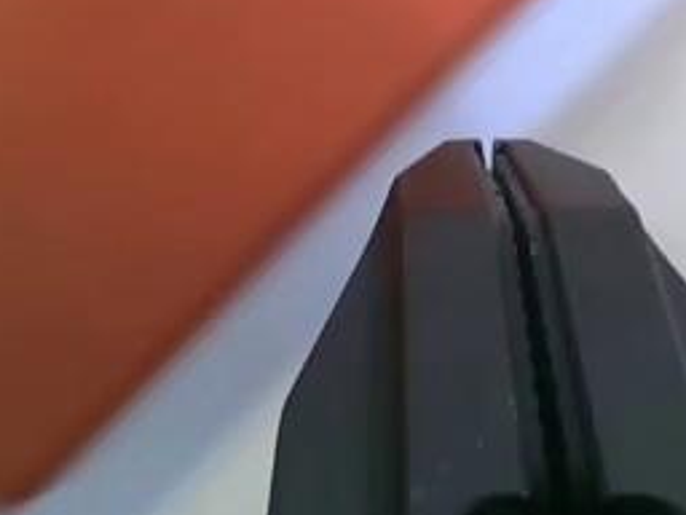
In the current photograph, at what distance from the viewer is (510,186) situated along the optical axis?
82 mm

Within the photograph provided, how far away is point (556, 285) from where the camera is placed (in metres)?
0.07

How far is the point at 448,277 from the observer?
72 millimetres

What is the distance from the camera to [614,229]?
0.07 m

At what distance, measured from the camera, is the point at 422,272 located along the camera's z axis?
7.2 cm

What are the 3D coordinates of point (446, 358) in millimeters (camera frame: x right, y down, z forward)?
(6, 6, 66)

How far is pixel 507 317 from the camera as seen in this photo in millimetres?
71

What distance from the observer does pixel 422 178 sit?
8.3 centimetres

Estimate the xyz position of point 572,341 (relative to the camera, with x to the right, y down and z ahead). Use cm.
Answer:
(1.4, 0.5, 6.7)

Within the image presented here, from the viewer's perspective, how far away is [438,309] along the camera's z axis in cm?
6.9

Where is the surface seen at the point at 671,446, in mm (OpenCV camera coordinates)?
(19, 11, 62)

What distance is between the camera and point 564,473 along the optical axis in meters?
0.06
